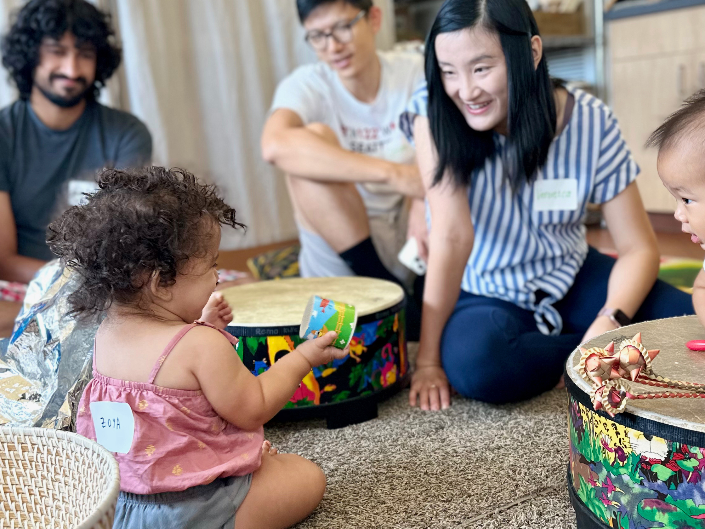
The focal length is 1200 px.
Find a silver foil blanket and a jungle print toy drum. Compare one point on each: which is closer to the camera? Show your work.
Silver foil blanket: at (23, 366), depth: about 205.9 cm
Jungle print toy drum: at (341, 375), depth: about 227.6 cm
Compare the depths: 205.9 < 227.6
Closer: silver foil blanket
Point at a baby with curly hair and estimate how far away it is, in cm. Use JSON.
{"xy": [177, 376], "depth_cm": 173.6}
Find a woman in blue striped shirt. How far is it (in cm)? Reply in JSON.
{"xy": [518, 209], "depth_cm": 238.7}
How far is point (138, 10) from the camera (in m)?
3.574
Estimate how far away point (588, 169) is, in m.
2.338
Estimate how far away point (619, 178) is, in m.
2.336
